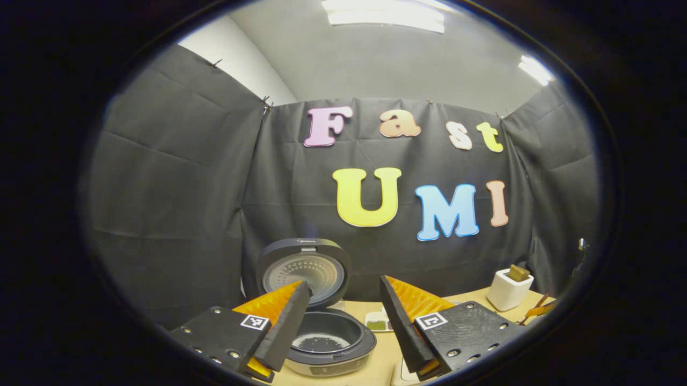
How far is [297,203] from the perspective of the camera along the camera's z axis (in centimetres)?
88.5

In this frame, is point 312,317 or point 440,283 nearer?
point 312,317

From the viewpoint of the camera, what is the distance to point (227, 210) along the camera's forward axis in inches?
30.56

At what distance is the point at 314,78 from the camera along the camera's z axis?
2.12m

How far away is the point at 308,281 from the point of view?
38.0cm

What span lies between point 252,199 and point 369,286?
84.4cm

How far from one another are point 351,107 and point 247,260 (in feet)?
4.27

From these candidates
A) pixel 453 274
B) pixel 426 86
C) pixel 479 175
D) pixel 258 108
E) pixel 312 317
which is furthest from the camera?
pixel 426 86

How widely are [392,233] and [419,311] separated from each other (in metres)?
0.76

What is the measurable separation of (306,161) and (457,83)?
2.51m

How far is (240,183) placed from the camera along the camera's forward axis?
896 mm

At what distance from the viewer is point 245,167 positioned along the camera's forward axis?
941 mm

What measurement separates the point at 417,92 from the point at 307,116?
2.10 metres

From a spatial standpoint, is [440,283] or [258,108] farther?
[258,108]

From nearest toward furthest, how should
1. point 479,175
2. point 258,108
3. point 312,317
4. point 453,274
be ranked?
point 312,317 < point 453,274 < point 479,175 < point 258,108

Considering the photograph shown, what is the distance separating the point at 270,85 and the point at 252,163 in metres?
1.77

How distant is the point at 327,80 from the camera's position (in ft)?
7.05

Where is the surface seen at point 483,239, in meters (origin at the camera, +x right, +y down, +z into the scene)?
(0.797, 0.293, 0.706)

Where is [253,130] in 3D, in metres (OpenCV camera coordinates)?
(-0.639, -0.510, 1.006)

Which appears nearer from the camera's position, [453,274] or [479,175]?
[453,274]

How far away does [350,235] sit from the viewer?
818 mm

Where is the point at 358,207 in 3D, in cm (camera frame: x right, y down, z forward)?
(7.0, 7.5, 83.6)

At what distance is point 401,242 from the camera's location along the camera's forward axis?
30.96 inches
